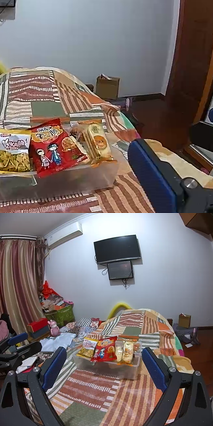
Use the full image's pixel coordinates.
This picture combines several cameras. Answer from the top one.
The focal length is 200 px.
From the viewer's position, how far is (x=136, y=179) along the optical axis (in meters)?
0.436

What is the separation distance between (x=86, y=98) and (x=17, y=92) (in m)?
0.270

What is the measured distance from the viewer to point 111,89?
1.770 m

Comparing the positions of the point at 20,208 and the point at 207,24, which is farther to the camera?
the point at 207,24

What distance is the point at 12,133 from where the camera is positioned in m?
0.324

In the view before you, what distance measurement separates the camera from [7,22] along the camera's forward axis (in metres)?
1.360

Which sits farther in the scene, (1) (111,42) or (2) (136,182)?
(1) (111,42)

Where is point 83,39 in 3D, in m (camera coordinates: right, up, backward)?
(-0.194, 0.621, -1.781)

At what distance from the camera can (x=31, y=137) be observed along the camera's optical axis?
13.61 inches

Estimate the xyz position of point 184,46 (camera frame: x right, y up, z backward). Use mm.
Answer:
(975, 666, -2214)

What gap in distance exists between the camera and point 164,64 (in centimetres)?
250.5

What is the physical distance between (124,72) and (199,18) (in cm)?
108.7

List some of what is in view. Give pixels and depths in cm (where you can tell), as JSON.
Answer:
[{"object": "red snack bag", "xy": [56, 150], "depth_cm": 33.4}, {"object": "clear plastic bin", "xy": [46, 184]}, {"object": "white-and-yellow chip bag", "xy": [11, 150], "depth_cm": 30.9}, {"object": "wardrobe", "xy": [200, 19], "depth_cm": 193.1}]

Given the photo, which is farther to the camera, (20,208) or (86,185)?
(86,185)

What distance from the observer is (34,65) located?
1645 mm

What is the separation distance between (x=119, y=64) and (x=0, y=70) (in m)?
1.225

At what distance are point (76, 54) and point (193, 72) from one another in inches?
53.12

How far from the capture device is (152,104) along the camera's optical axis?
2.526 metres
